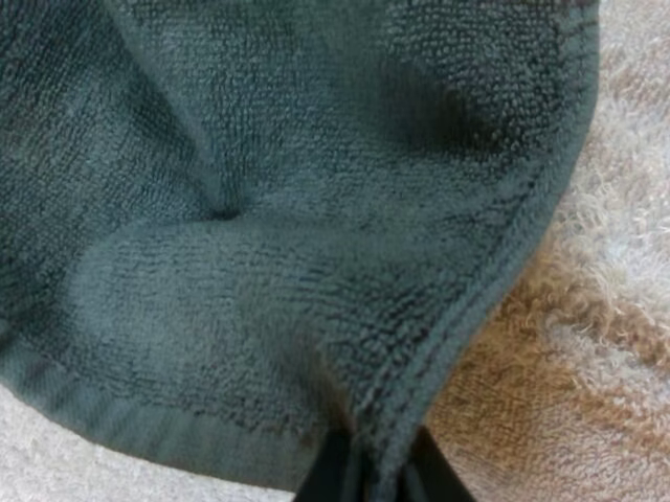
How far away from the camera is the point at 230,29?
14.3 centimetres

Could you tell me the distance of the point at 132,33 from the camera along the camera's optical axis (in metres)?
0.15

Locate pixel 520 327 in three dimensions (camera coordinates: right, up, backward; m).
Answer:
(0.057, -0.021, -0.203)

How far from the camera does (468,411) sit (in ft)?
0.69

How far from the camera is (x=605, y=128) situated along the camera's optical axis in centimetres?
19.1

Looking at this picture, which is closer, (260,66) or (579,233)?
(260,66)

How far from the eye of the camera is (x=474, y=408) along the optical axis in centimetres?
20.9

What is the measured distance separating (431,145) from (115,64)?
0.252ft

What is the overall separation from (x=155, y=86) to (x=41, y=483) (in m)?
0.15

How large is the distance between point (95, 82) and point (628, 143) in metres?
0.15

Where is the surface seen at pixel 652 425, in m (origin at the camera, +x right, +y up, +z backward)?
(0.100, -0.053, -0.208)

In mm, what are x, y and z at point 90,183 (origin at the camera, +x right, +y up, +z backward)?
(-60, 19, -154)

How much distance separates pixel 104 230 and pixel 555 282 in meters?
0.13

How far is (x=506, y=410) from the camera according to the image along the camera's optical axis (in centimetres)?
20.8

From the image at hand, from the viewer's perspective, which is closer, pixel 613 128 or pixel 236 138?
pixel 236 138

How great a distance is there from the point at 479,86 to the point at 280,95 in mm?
45

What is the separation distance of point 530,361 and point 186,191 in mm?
120

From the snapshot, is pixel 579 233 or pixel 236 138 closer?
pixel 236 138

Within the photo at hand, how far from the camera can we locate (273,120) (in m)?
0.15

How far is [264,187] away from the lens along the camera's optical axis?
0.480 ft

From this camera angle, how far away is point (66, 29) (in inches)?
5.90
